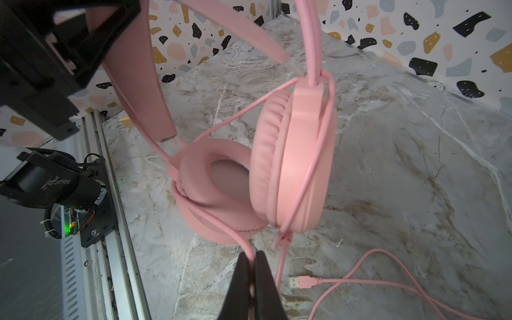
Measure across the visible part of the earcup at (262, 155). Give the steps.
Actual size ≈ 1.9 cm
Opposite edges: (251, 154), (282, 158)
Size in the image = √((282 - 251)² + (158 - 154)²) = 31 px
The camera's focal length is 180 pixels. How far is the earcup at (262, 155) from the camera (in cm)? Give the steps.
Distance = focal length · actual size / size in the image = 180 · 1.9 / 31 = 11.0 cm
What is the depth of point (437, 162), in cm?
32.5
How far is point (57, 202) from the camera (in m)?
0.335
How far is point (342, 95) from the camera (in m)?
0.436
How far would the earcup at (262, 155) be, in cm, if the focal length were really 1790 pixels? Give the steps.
Distance = focal length · actual size / size in the image = 1790 · 1.9 / 31 = 109.7 cm
